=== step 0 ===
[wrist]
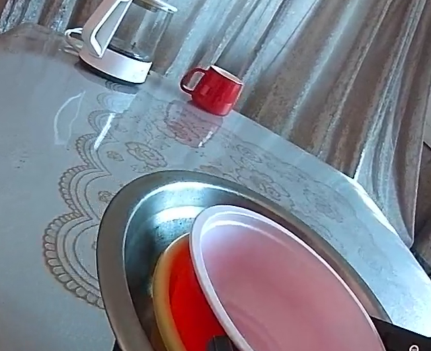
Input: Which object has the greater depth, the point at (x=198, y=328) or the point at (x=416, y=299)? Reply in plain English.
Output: Comparing the point at (x=416, y=299) and the point at (x=198, y=328), the more distant object is the point at (x=416, y=299).
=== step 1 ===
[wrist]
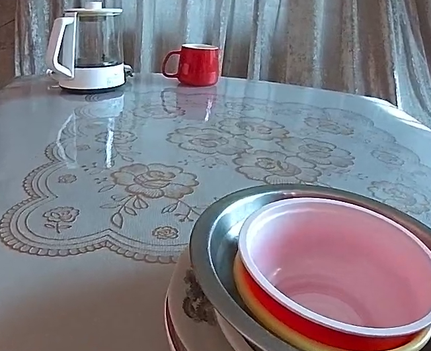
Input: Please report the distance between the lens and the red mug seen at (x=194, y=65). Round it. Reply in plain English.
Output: The z-distance from the camera to the red mug seen at (x=194, y=65) is 86 cm.
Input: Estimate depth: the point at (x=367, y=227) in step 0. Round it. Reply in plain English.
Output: From the lens, the point at (x=367, y=227) in step 0 is about 82 cm away.
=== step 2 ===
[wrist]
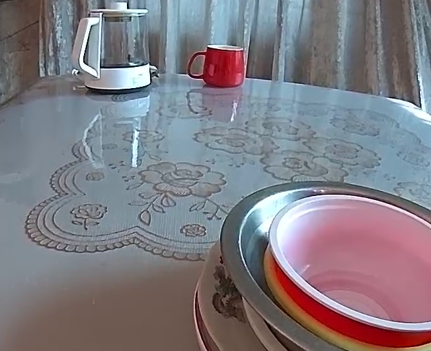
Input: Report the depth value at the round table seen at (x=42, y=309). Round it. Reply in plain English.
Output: The distance between the lens and the round table seen at (x=42, y=309) is 24 cm.
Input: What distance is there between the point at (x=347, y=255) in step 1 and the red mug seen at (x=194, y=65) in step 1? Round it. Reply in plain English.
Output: In the real scene, the point at (x=347, y=255) in step 1 and the red mug seen at (x=194, y=65) in step 1 are separated by 69 cm, point to point.
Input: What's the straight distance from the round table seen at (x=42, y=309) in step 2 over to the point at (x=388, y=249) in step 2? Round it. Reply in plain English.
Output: The vector from the round table seen at (x=42, y=309) in step 2 to the point at (x=388, y=249) in step 2 has a length of 23 cm.
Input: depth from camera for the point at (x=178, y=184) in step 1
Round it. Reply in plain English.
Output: The camera is separated from the point at (x=178, y=184) in step 1 by 43 cm.
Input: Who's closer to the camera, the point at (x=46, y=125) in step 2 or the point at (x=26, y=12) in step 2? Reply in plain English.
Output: For the point at (x=46, y=125) in step 2 versus the point at (x=26, y=12) in step 2, closer to the camera is the point at (x=46, y=125) in step 2.
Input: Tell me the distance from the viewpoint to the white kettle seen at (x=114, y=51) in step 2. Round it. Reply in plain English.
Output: From the lens, the white kettle seen at (x=114, y=51) in step 2 is about 76 cm away.
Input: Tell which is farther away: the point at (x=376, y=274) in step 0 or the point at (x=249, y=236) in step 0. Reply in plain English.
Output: Between the point at (x=376, y=274) in step 0 and the point at (x=249, y=236) in step 0, the object deeper in the scene is the point at (x=376, y=274) in step 0.
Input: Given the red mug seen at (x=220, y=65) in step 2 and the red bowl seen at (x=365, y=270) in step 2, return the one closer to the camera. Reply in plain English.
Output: Looking at the red mug seen at (x=220, y=65) in step 2 and the red bowl seen at (x=365, y=270) in step 2, the camera sits closer to the red bowl.
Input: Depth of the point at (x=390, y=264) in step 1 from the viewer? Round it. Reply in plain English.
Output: The point at (x=390, y=264) in step 1 is at a depth of 23 cm.
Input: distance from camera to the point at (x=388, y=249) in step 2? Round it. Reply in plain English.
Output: From where the picture was taken, the point at (x=388, y=249) in step 2 is about 24 cm away.
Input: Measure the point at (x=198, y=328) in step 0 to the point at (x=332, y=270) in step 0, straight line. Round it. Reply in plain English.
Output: The point at (x=198, y=328) in step 0 and the point at (x=332, y=270) in step 0 are 11 cm apart.
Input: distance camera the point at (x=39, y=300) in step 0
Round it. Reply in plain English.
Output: Along the camera's viewing axis, the point at (x=39, y=300) in step 0 is 23 cm out.
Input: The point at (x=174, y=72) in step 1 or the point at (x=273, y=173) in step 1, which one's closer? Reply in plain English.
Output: When the point at (x=273, y=173) in step 1 and the point at (x=174, y=72) in step 1 are compared by distance to the camera, the closer is the point at (x=273, y=173) in step 1.
